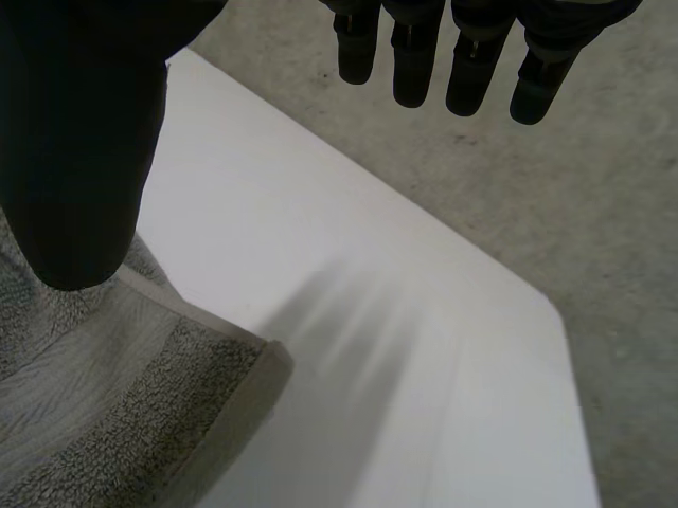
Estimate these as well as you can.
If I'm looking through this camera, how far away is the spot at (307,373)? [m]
The depth is 0.25 m.
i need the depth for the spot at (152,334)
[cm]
I'd say 22 cm.
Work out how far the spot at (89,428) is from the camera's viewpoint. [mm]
I'd say 173 mm.
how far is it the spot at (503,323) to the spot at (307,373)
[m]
That's roughly 0.26 m.
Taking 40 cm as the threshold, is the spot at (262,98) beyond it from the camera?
Yes.
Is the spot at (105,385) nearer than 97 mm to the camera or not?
No.
